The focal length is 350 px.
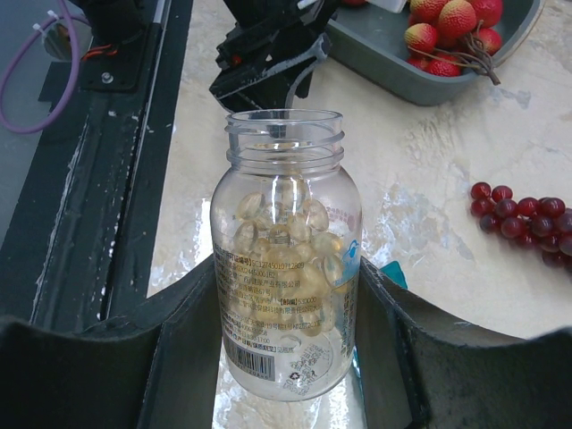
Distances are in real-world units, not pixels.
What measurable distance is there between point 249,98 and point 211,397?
23.0 centimetres

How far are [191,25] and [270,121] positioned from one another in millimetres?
499

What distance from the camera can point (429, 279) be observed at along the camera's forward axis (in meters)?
0.361

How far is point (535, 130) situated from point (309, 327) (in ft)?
1.563

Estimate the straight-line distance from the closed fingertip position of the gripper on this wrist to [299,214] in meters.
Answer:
0.057

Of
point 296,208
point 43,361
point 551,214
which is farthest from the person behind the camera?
point 551,214

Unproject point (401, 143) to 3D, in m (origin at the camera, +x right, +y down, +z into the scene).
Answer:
(0.133, -0.093, 0.428)

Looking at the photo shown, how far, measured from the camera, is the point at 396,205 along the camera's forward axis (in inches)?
15.54

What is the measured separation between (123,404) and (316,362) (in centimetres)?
6.5

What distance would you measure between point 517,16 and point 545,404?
22.93 inches

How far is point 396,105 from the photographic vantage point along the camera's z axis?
1.482 ft

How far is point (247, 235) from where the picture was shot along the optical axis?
9.9 cm

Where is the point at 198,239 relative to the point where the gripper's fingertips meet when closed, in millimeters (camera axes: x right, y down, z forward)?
(-98, 3, 223)

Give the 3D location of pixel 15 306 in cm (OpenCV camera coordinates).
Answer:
(-26.5, 8.2, 33.1)

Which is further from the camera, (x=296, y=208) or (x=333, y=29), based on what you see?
(x=333, y=29)

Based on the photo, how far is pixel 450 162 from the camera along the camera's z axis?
0.419m

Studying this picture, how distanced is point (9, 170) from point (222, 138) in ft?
0.788

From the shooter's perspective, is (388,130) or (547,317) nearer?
(547,317)

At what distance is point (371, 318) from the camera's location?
110 mm

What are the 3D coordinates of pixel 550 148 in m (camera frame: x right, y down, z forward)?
(0.321, -0.089, 0.432)

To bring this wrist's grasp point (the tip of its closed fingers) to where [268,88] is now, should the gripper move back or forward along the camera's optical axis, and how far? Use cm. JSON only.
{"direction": "forward", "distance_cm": 12.3}

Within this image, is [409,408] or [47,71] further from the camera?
[47,71]

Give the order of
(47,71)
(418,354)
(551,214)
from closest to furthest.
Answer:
(418,354) → (551,214) → (47,71)

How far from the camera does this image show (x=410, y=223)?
0.386m

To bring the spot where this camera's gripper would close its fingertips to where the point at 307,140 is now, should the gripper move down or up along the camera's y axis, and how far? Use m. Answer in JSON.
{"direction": "up", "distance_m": 0.039}

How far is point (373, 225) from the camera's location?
38.4cm

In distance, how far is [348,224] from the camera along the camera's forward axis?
0.104 metres
